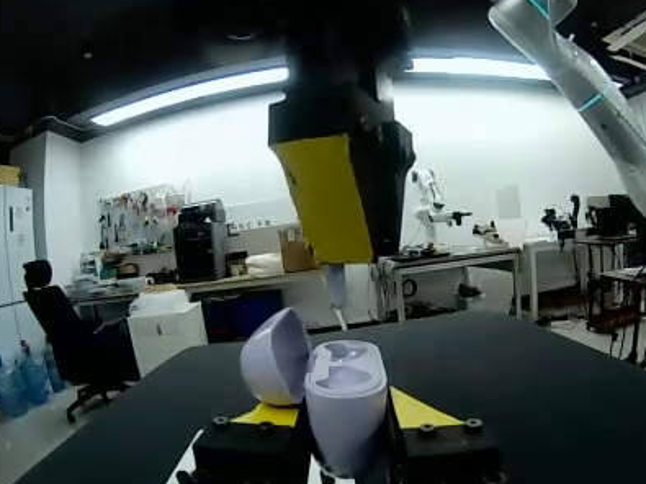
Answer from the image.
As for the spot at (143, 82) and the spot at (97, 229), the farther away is the spot at (97, 229).
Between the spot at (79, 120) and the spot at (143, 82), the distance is 0.99 m.
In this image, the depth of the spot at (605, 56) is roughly 2.43 m.
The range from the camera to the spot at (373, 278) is 2.94 m.
